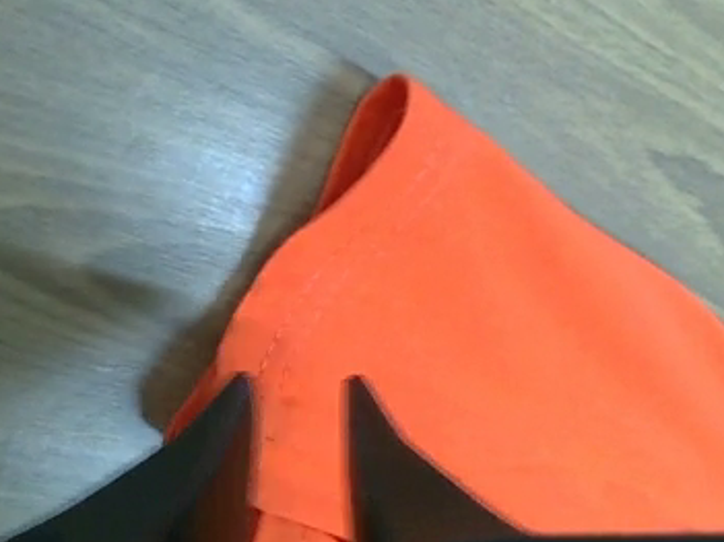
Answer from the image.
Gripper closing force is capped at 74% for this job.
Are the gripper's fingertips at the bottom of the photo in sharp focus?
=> No, the dark fingertips look blurry.
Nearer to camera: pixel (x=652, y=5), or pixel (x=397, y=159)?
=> pixel (x=397, y=159)
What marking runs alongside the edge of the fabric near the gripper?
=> A line of stitching runs along the hem.
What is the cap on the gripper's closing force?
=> 74%
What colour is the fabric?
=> Bright orange-red
